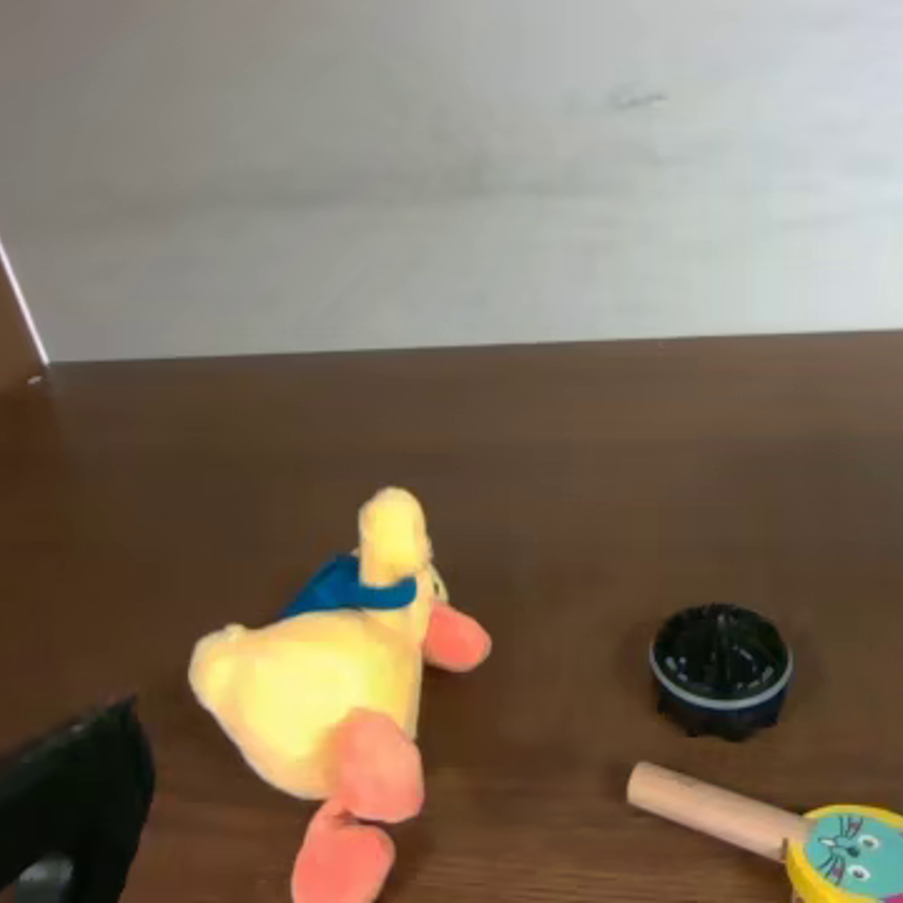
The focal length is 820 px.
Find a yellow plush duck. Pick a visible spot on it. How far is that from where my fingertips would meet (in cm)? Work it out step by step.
Where the fingertips would meet: pixel (532, 742), depth: about 9.5 cm
Yellow plush duck: pixel (304, 681), depth: about 26.7 cm
Forward = object depth - fingertip depth = 26.7 - 9.5 = 17.2 cm
Right of the fingertips: about -7.7 cm
Down from the fingertips: about 4.1 cm
Straight-line distance = sqrt(forward^2 + right^2 + down^2) = sqrt(17.2^2 + (-7.7)^2 + 4.1^2) = 19.3 cm
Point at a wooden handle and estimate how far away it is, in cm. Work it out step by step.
Pixel: (728, 816)
Opposite edges: (631, 783), (801, 843)
Apparent span = sqrt((801 - 631)^2 + (843 - 783)^2) = 180 px
Physical span: about 5.7 cm
Distance from the camera = focal length * physical span / apparent span = 820 * 5.7 / 180 = 26.0 cm
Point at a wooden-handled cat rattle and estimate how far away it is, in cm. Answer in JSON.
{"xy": [851, 851], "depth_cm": 23.9}
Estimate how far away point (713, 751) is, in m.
0.296
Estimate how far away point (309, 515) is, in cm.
46.0
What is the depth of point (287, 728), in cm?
26.4
